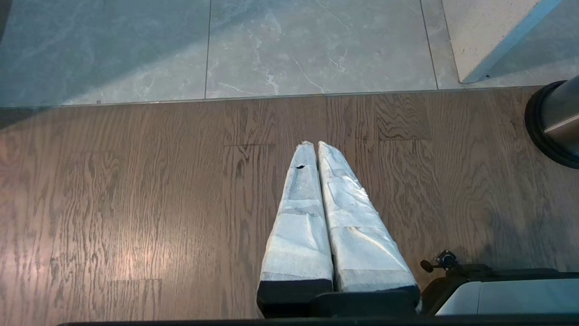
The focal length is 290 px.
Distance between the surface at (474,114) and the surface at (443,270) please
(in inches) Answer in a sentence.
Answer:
A straight line from the surface at (474,114) to the surface at (443,270) would be 16.0 in long.
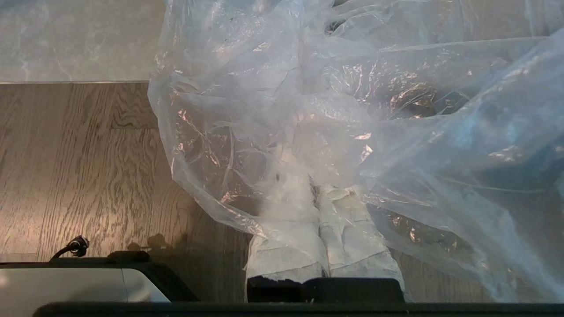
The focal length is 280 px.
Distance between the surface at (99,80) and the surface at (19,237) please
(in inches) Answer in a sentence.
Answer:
A straight line from the surface at (99,80) to the surface at (19,237) would be 17.2 in long.
